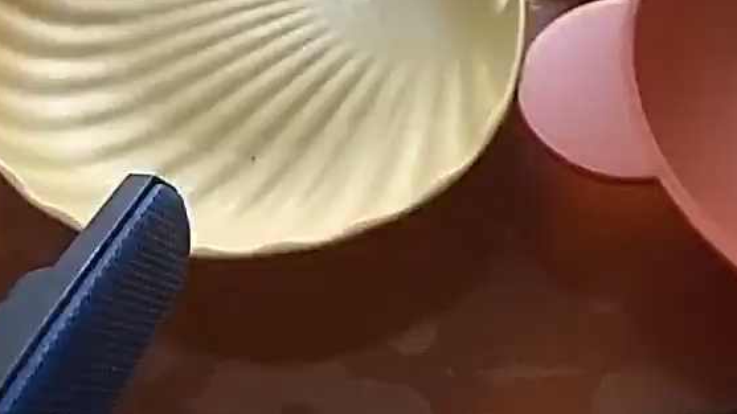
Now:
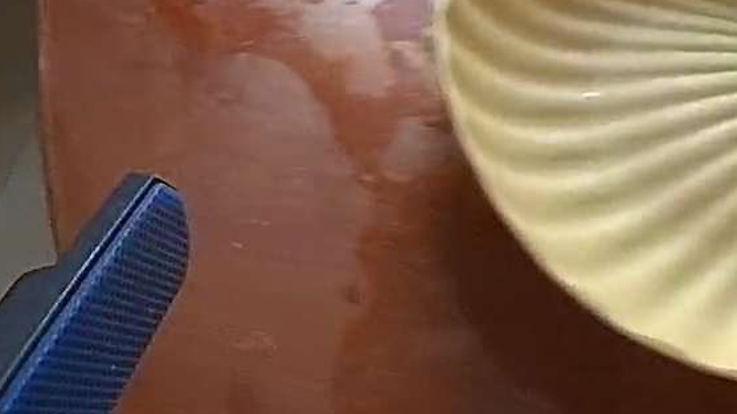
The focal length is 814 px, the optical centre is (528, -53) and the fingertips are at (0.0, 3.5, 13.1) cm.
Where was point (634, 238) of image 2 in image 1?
[127, 145]
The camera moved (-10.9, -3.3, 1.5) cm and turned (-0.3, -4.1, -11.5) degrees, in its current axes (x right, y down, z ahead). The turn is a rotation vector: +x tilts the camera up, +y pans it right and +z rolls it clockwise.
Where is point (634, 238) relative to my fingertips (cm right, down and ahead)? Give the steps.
In image 1: (127, 145)
Lens distortion: too large to triangulate
Depth by eye: about 15.8 cm
Right of the camera: about 2.2 cm
Down from the camera: about 6.0 cm
From the fingertips = (right, down, depth) - fingertips = (2.2, 6.0, 15.8) - (0.0, 3.5, 13.1) = (2.2, 2.5, 2.7) cm
Would closing now pinch that exact spot? no
